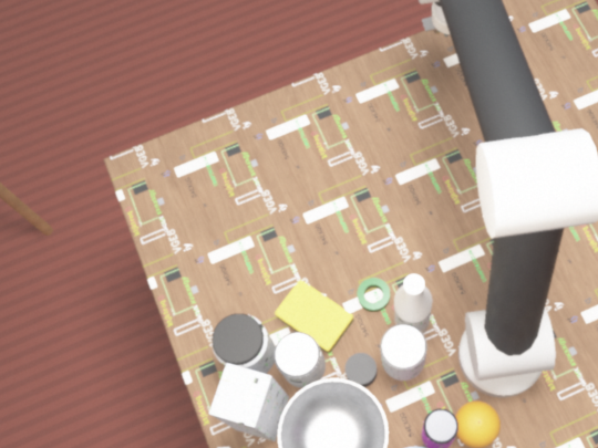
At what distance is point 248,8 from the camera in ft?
8.65

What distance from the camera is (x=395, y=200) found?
1522 mm

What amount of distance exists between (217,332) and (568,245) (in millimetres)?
630

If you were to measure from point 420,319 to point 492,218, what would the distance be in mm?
418

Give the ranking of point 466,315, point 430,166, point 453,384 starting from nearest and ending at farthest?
point 466,315 → point 453,384 → point 430,166

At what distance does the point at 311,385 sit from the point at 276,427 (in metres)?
0.09

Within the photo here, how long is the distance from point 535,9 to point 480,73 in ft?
2.25

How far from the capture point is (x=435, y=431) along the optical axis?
1244 millimetres

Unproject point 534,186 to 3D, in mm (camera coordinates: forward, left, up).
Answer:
(887, -253, 41)

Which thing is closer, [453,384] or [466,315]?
[466,315]

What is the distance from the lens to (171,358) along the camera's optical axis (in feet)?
7.48

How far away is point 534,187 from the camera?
0.89 meters

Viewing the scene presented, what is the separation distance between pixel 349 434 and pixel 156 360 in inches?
39.72

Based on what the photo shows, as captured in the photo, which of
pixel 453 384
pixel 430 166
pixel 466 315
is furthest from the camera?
pixel 430 166

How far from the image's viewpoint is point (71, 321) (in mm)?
2348

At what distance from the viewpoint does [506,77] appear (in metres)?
1.00

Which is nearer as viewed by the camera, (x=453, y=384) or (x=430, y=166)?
(x=453, y=384)

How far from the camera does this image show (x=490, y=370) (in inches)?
49.29

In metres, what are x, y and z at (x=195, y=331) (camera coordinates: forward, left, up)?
(1.481, 0.179, -0.187)

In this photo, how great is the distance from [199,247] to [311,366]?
341mm

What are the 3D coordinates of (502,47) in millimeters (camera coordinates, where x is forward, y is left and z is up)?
(1040, -254, 222)

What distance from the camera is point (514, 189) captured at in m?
0.89
